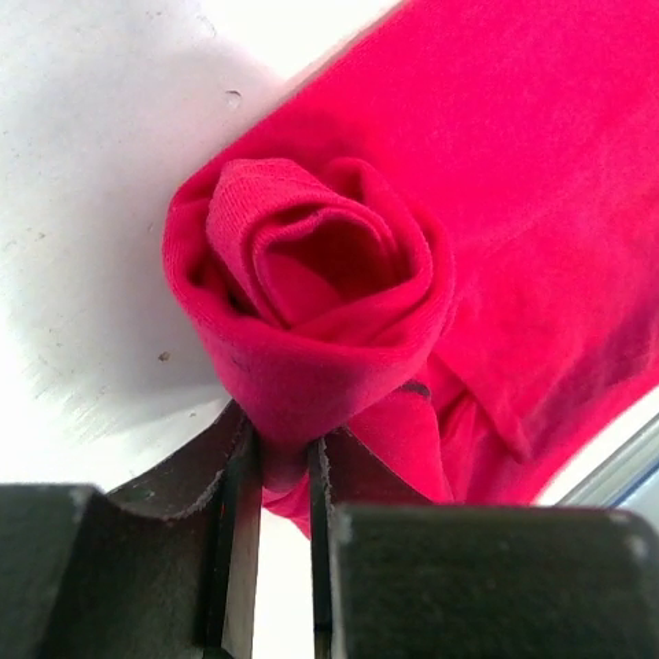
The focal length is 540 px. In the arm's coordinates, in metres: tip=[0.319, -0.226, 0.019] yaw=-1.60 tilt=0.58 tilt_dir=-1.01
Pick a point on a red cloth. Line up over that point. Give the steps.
Red cloth: pixel (494, 216)
Where the gripper would land: (280, 384)
Gap right in the picture: about 0.064 m
Gap up in the picture: about 0.043 m
Picture right, in the arm's axes = (cos(yaw), sin(yaw)) = (cos(-1.60), sin(-1.60)) = (-0.029, -1.000)
Picture up, in the arm's axes = (-sin(yaw), cos(yaw)) = (1.000, -0.029)
Move = gap right * picture right + gap up * picture up = 0.064 * (-0.029, -1.000) + 0.043 * (1.000, -0.029) = (0.041, -0.065) m
Goal = tip + move = (0.319, -0.226) + (0.041, -0.065) = (0.360, -0.291) m
Length of the move = sqrt(0.041^2 + (-0.065)^2) = 0.077 m
Lined up before the move (within 0.02 m)? 0.077 >= 0.02, so no
